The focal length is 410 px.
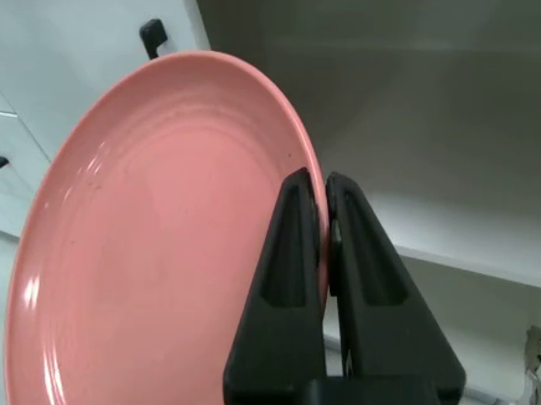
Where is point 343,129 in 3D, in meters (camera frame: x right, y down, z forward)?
(0.113, -0.111, 0.614)

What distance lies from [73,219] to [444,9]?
694mm

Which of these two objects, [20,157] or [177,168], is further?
[20,157]

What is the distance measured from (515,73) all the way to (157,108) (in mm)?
623

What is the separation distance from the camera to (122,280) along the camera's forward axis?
175 millimetres

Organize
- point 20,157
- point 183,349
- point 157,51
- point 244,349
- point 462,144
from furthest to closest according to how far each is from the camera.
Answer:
1. point 20,157
2. point 462,144
3. point 157,51
4. point 183,349
5. point 244,349

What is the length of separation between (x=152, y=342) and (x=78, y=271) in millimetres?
54

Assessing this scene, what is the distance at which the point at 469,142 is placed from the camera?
53.5 centimetres

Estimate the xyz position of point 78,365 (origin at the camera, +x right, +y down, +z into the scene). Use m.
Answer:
(-0.079, 0.068, 0.173)

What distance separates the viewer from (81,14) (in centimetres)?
38.2

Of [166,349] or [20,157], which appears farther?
[20,157]

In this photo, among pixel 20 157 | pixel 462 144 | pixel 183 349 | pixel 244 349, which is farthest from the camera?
pixel 20 157

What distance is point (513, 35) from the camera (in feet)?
2.118

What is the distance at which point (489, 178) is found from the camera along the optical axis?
1.595 feet

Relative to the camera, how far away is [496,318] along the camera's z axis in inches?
24.65

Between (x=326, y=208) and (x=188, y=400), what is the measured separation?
3.35 inches

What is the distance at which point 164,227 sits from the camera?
168mm

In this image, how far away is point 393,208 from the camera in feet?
1.621

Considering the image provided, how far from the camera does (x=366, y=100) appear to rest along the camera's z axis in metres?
0.651

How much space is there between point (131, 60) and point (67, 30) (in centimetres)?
7.5

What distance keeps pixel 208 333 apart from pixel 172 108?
0.092 metres

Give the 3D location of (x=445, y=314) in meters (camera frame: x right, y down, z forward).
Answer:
(0.290, 0.187, 0.656)
